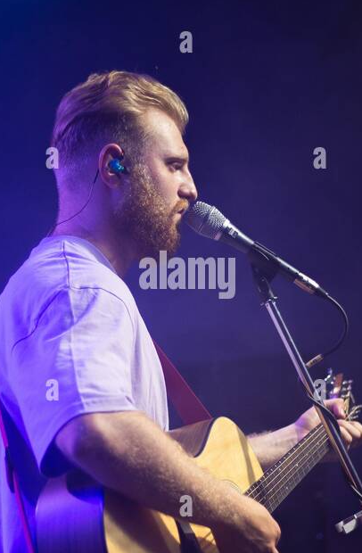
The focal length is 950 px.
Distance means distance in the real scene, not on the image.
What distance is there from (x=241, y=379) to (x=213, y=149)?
3.02ft

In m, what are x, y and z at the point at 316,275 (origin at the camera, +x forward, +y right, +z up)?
(3.78, 0.54, 0.00)

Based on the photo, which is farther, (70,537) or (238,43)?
(238,43)

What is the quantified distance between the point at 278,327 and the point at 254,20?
1.87 metres

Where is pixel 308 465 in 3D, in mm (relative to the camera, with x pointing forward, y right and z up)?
(2539, 343, -506)

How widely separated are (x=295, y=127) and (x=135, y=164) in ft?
5.83

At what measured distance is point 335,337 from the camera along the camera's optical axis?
12.3ft

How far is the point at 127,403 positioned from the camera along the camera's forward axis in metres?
1.74

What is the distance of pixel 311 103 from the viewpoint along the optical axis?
12.7 feet

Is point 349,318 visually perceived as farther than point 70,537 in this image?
Yes

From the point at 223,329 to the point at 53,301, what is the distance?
6.50 ft

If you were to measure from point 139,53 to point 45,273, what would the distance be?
6.87ft

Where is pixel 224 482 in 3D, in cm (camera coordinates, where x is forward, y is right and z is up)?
(187, 9, -41)

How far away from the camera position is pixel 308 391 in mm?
2375

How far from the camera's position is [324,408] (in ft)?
7.83

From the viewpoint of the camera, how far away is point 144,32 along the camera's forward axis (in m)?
3.79

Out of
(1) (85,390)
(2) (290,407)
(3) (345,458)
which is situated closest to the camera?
(1) (85,390)

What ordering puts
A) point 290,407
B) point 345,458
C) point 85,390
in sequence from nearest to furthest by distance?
point 85,390, point 345,458, point 290,407

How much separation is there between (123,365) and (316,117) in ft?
7.57

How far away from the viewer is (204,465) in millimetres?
2099

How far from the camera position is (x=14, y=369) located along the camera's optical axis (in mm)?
1816

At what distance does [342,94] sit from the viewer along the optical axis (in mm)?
3872

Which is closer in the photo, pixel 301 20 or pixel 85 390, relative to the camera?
pixel 85 390
